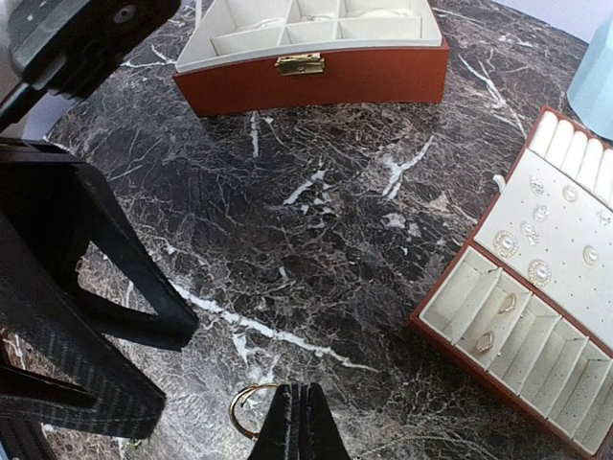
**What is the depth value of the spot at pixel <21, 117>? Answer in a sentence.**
The spot at pixel <21, 117> sits about 2.9 inches away.

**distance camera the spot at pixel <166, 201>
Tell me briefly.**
About 10.5 inches from the camera.

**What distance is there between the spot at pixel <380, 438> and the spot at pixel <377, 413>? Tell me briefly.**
Estimated: 0.6 inches.

